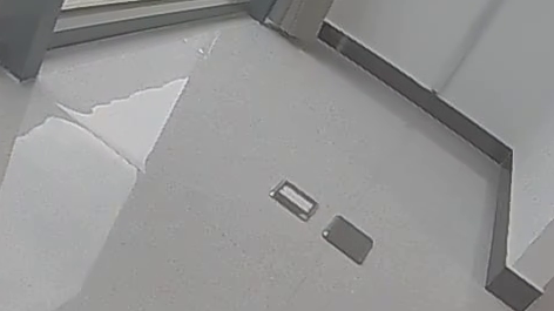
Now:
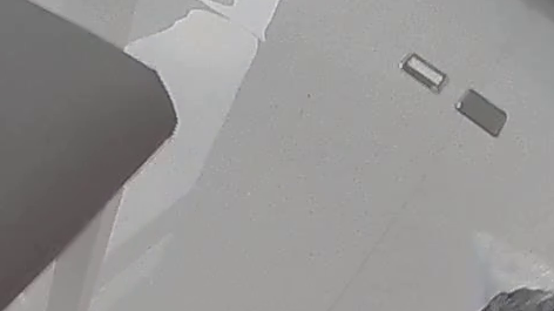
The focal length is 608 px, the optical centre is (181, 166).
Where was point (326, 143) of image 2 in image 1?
[191, 273]
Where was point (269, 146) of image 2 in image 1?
[133, 275]
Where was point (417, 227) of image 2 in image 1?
out of view
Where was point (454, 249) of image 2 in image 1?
out of view
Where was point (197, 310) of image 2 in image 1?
out of view
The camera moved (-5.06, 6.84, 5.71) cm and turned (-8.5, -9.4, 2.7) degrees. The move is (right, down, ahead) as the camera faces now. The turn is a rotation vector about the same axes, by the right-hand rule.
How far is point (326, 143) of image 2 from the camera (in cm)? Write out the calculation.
Match in image 1: (191, 273)
Lens distortion: small
With the camera's turn undone = (191, 273) rotated by (8.5, 9.4, -2.7) degrees = (294, 180)
Shift in y = 180 − 143 = 37 px
Pixels from centre = 180 − 166 = 14 px
Depth = (focal length × move down − pixels from centre × move ahead) / shift = (608 × 6.84 − 14 × 5.71) / 37 = (4158.72 − 79.94) / 37 = 4078.78 / 37 = 110.2 cm
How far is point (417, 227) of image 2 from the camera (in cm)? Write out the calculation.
Match in image 1: out of view, so can't triangulate
Depth by eye ≈ 99.1 cm
